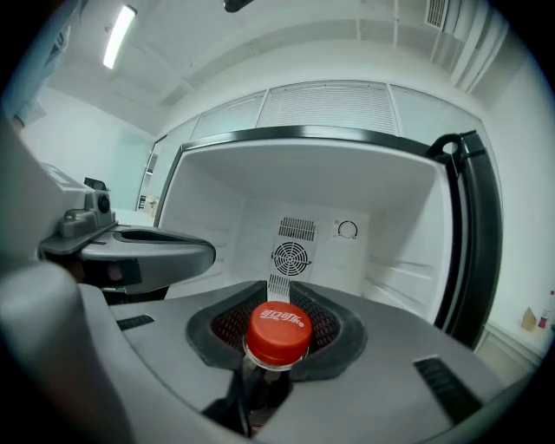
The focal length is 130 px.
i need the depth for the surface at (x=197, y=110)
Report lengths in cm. Depth: 148.3 cm.
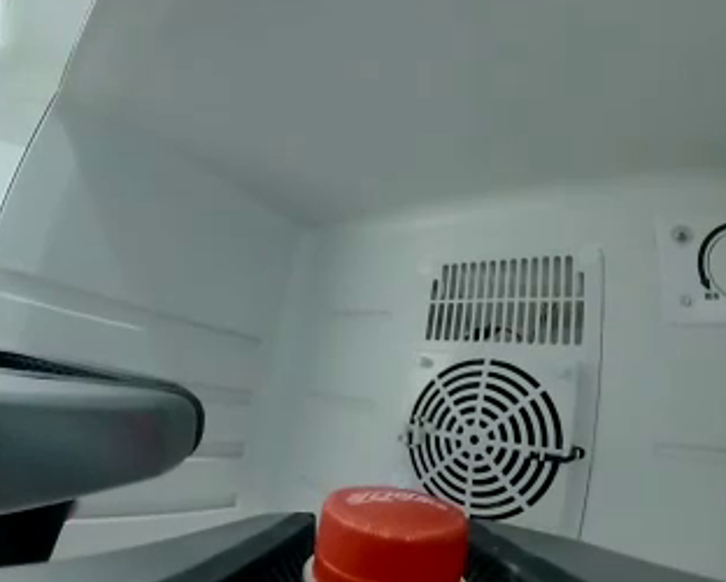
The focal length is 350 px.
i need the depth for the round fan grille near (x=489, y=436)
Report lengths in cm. Depth: 17.1 cm.
